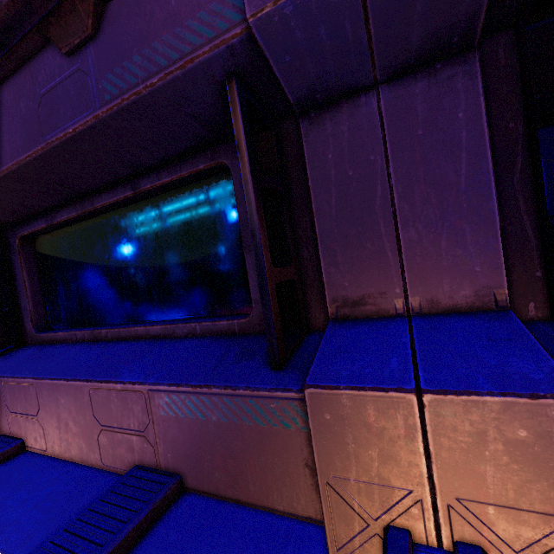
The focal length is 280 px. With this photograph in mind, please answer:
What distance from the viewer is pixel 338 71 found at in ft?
4.40

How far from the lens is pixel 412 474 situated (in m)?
1.01

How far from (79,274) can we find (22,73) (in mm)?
1839

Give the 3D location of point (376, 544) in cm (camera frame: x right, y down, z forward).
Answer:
(39, 105, 109)

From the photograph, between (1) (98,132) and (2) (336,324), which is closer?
(2) (336,324)

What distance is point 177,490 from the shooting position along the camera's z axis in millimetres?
1644

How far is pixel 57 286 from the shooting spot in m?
3.26

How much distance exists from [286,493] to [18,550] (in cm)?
145

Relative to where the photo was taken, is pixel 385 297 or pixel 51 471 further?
pixel 51 471

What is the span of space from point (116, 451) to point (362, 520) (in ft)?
5.56

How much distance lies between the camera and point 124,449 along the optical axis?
189 centimetres

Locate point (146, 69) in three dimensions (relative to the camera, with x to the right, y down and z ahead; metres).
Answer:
(-0.71, -1.13, 1.51)

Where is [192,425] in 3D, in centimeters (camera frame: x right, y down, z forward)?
(-49, 87, 161)

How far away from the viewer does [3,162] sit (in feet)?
7.15

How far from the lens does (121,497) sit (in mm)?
1579

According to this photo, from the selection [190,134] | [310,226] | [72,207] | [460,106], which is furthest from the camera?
[72,207]

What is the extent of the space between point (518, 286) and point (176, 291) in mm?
2396

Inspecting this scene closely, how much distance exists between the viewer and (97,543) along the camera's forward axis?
4.30 ft

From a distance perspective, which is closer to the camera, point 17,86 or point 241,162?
point 241,162

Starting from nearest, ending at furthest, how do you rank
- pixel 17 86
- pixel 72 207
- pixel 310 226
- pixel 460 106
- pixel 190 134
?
1. pixel 460 106
2. pixel 310 226
3. pixel 190 134
4. pixel 17 86
5. pixel 72 207

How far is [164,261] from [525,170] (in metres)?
2.55

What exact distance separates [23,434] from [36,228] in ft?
6.70

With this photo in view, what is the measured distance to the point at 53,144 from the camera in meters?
1.92
